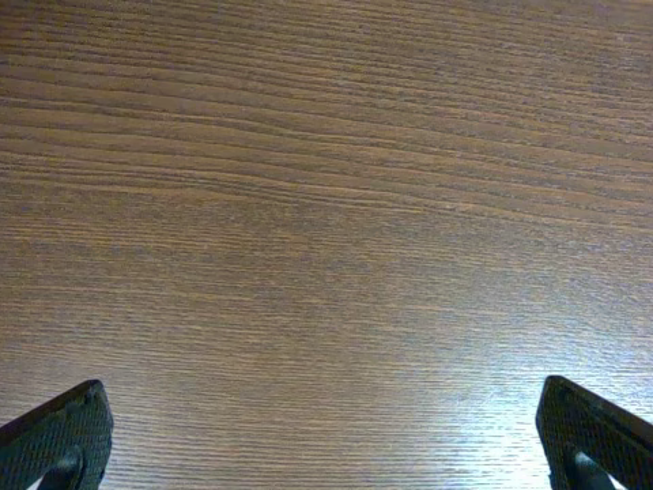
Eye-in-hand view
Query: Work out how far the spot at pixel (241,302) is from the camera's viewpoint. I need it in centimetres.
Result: Looks like 20.1 cm.
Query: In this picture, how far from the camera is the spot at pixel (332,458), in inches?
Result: The camera is 8.4 in from the spot at pixel (332,458).
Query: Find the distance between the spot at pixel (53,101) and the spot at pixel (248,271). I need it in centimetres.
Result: They're about 10.9 cm apart.
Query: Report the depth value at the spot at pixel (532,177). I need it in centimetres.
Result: Roughly 20.5 cm.
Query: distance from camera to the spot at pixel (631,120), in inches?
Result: Somewhere near 8.1 in.
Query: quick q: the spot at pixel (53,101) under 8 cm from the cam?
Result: Nope.
